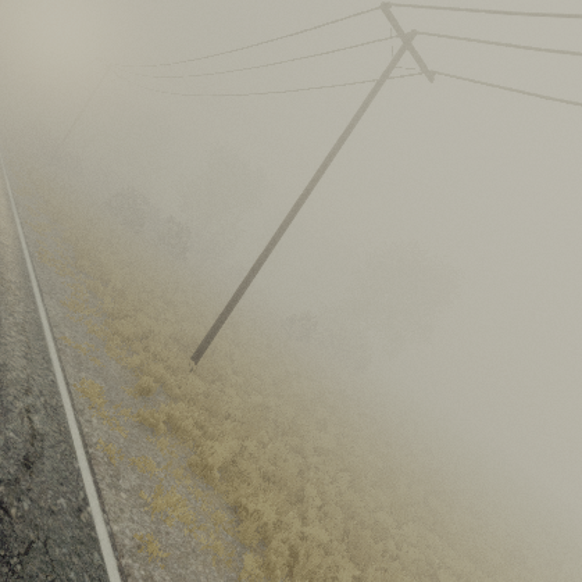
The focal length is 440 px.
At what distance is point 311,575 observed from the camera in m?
7.73

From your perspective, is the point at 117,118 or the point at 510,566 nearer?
the point at 510,566

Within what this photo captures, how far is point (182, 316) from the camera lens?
66.2 ft

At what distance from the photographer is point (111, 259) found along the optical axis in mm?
21951

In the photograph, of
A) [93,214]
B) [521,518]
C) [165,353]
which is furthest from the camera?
[93,214]

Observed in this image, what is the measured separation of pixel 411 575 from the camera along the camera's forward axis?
1063 centimetres

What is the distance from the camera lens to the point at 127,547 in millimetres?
5785

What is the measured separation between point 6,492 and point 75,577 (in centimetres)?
136

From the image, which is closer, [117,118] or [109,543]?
[109,543]

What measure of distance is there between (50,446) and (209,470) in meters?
3.43

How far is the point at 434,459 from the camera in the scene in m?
25.7

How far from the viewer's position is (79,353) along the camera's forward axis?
10.4 meters

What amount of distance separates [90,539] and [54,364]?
14.7 feet

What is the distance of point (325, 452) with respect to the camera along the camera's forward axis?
47.2ft

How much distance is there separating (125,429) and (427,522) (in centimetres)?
1059

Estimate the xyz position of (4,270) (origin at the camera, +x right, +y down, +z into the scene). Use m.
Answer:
(-7.92, -0.56, 11.60)

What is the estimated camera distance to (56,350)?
9.42 meters

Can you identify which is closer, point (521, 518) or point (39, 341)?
point (39, 341)

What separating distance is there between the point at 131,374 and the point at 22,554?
6799mm

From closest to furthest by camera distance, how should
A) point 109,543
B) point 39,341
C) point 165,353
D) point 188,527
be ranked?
point 109,543, point 188,527, point 39,341, point 165,353
